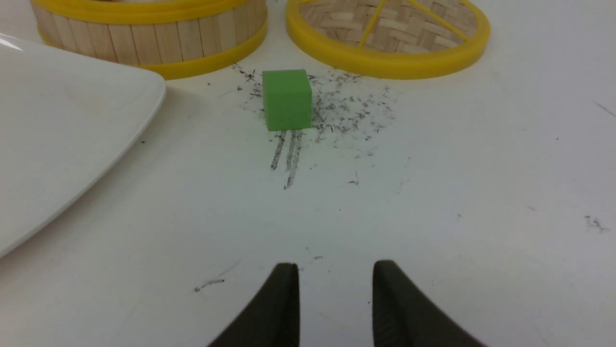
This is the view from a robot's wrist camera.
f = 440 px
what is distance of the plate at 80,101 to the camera 352 millimetres
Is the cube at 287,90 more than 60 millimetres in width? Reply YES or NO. NO
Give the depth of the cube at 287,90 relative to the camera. 325 millimetres
